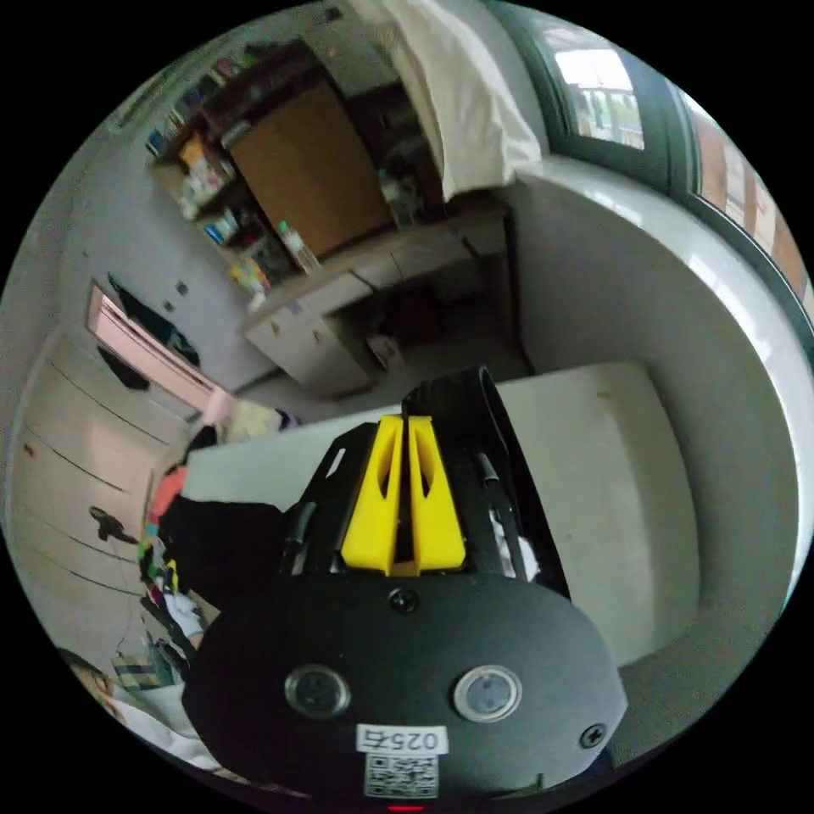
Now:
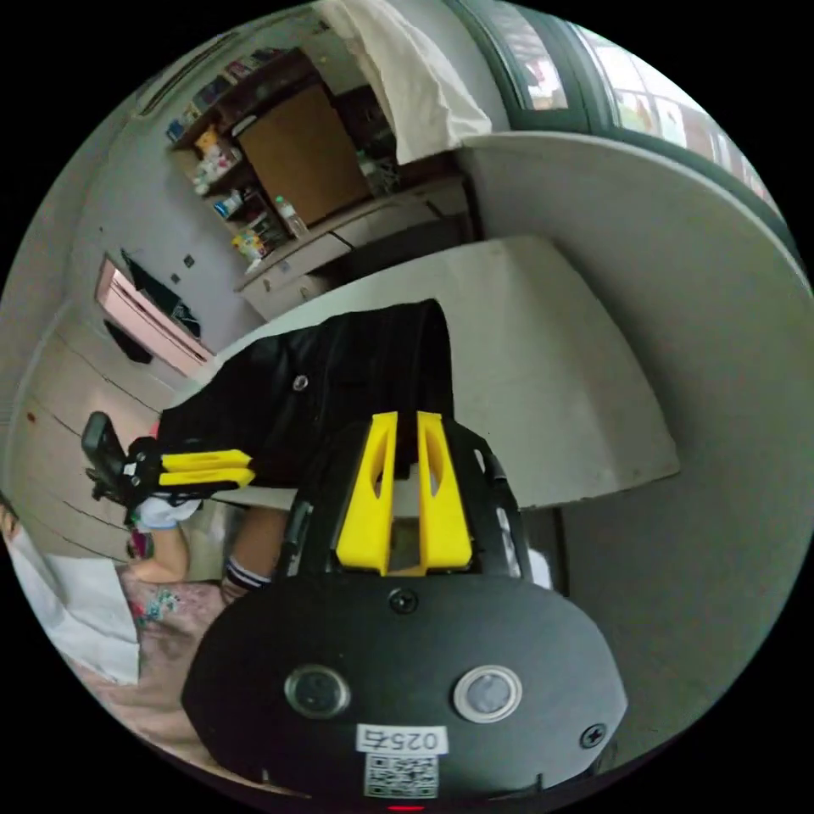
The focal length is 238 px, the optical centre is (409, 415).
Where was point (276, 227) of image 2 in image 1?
[279, 255]
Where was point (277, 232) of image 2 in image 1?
[281, 262]
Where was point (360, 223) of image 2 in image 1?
[385, 262]
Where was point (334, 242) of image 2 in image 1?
[354, 283]
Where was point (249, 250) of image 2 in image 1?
[250, 283]
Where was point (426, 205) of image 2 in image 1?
[461, 243]
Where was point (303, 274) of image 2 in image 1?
[317, 317]
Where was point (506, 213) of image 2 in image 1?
[573, 277]
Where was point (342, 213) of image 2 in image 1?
[360, 245]
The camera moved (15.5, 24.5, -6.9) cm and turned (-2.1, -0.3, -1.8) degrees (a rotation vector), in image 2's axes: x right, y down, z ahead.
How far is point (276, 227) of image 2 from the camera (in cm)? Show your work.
Match in image 1: (279, 255)
Lens distortion: too large to triangulate
Estimated depth ~ 112.8 cm
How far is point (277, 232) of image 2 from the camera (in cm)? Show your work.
Match in image 1: (281, 262)
Lens distortion: too large to triangulate
Estimated depth ~ 115.8 cm
